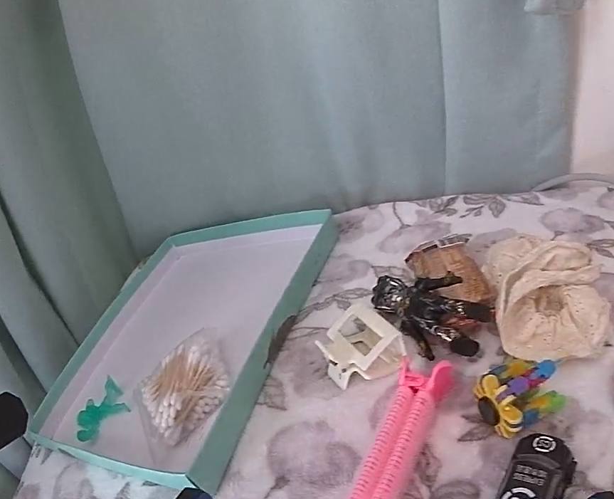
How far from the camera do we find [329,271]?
1.319 feet

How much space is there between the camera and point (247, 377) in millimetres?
287

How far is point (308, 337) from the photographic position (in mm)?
335

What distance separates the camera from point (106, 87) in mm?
426

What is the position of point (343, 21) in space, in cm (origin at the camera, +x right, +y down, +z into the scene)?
(2.1, -20.8, 35.7)

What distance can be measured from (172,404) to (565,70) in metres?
0.432

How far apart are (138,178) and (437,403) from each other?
42.5 cm

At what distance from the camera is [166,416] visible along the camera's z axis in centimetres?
27.5

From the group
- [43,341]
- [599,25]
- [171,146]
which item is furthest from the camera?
[171,146]

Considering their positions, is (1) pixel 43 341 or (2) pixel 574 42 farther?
(1) pixel 43 341

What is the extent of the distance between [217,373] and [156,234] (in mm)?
292

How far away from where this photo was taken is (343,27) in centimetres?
36.0

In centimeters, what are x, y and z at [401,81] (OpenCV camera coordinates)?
(7.9, -16.0, 38.2)

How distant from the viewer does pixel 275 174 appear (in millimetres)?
471

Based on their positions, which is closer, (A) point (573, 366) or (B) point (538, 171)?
(A) point (573, 366)

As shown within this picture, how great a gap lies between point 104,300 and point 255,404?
0.316 metres

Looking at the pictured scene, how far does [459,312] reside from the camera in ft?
0.844

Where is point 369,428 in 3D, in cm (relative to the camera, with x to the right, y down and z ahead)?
(3.6, 10.6, 24.3)

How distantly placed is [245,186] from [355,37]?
0.660 feet

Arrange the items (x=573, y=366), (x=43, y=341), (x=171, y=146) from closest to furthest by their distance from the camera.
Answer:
1. (x=573, y=366)
2. (x=43, y=341)
3. (x=171, y=146)

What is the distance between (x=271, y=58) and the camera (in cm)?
39.5

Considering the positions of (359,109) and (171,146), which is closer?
(359,109)

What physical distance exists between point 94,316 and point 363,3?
1.443ft
